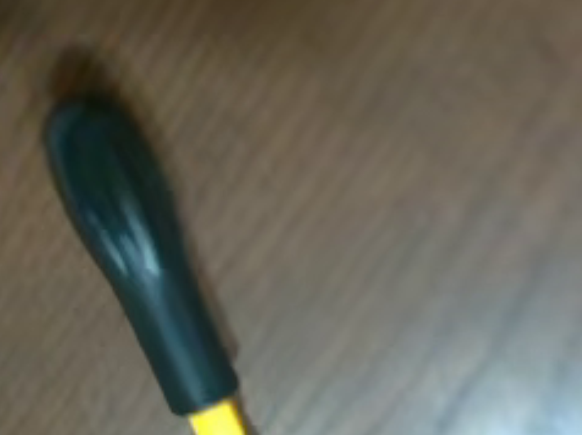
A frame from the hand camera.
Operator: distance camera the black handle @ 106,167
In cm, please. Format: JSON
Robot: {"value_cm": 17}
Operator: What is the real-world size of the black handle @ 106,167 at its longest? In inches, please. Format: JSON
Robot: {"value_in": 3}
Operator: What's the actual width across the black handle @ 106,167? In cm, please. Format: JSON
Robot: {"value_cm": 2}
